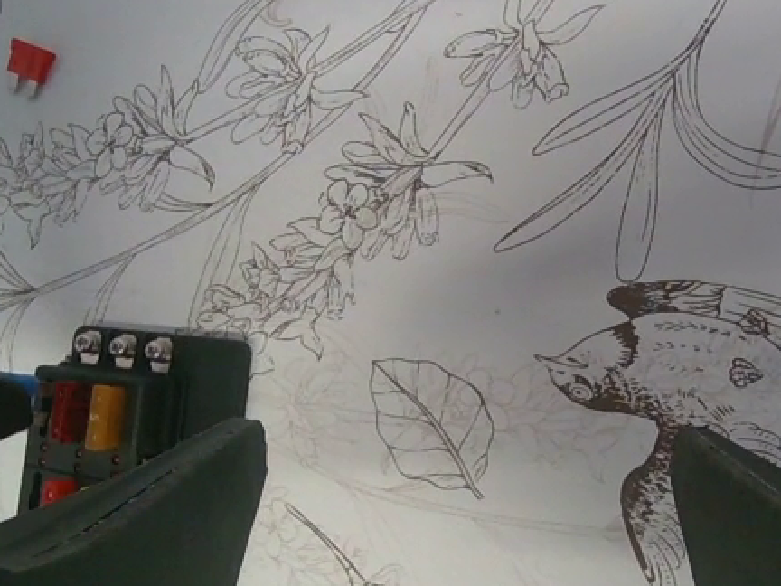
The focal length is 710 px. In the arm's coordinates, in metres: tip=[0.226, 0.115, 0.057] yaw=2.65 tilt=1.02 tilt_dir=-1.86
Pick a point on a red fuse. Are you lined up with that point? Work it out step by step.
Red fuse: pixel (71, 396)
Where the gripper would land if lowered straight down: (518, 439)
Gap right in the image ~ -0.133 m
Gap up in the image ~ 0.013 m
Image right, in the arm's axes = (cos(yaw), sin(yaw)) = (cos(2.65), sin(2.65)) = (-0.882, 0.472)
Image up, in the arm's axes = (-sin(yaw), cos(yaw)) = (-0.472, -0.882)
Move = gap right * image right + gap up * image up = -0.133 * (-0.882, 0.472) + 0.013 * (-0.472, -0.882) = (0.111, -0.074) m
Goal = tip + move = (0.226, 0.115) + (0.111, -0.074) = (0.337, 0.041) m
Distance to move = sqrt(0.111**2 + (-0.074)**2) = 0.133 m
Lined up (within 0.02 m)? 0.133 >= 0.02, so no
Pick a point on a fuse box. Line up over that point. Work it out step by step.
Fuse box: pixel (132, 391)
Where the gripper would land if lowered straight down: (518, 439)
Gap right in the image ~ -0.113 m
Gap up in the image ~ 0.014 m
Image right, in the arm's axes = (cos(yaw), sin(yaw)) = (cos(2.65), sin(2.65)) = (-0.882, 0.472)
Image up, in the arm's axes = (-sin(yaw), cos(yaw)) = (-0.472, -0.882)
Move = gap right * image right + gap up * image up = -0.113 * (-0.882, 0.472) + 0.014 * (-0.472, -0.882) = (0.093, -0.066) m
Goal = tip + move = (0.226, 0.115) + (0.093, -0.066) = (0.319, 0.049) m
Distance to move = sqrt(0.093**2 + (-0.066)**2) = 0.114 m
Lined up before the move (within 0.02 m)? 0.114 >= 0.02, so no
